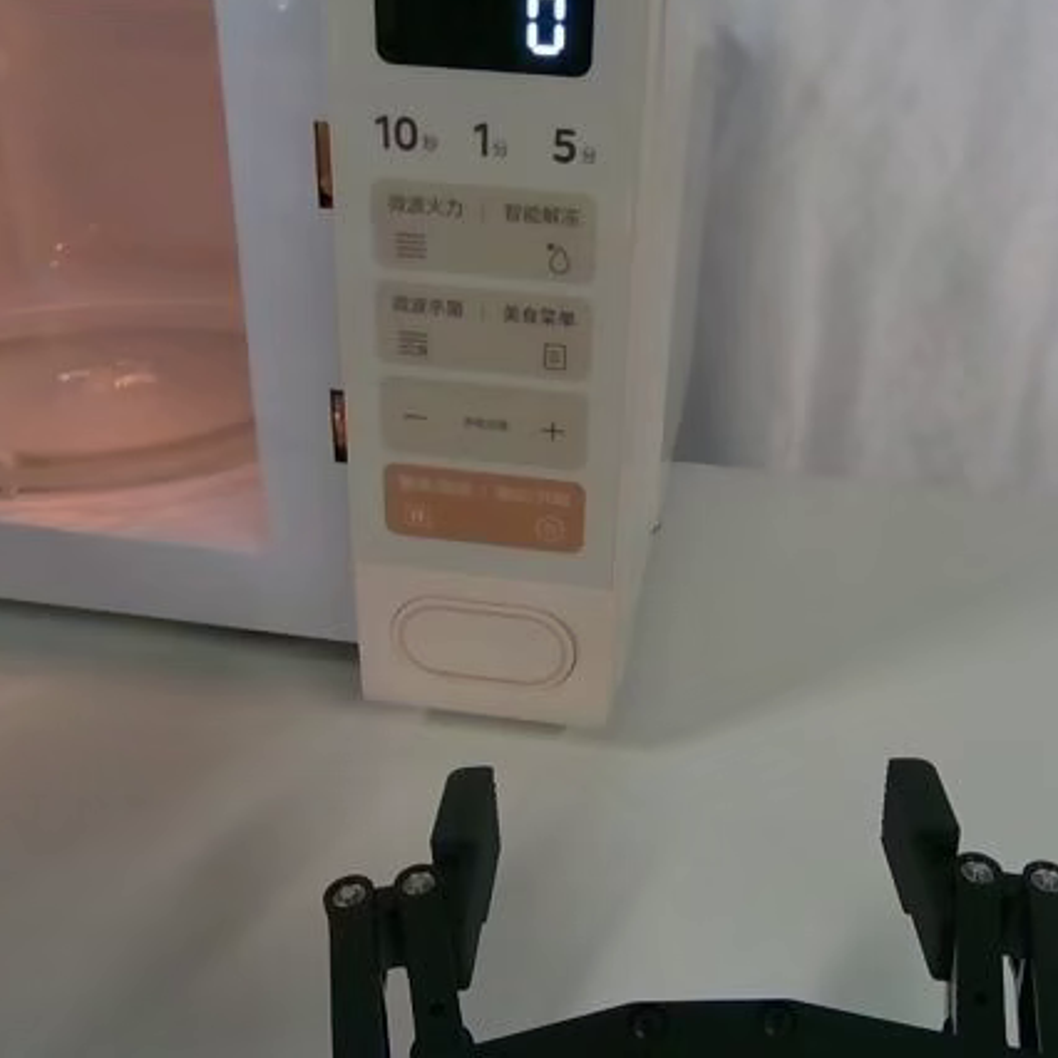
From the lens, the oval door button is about 30 centimeters away.
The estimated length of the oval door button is 6 centimeters.
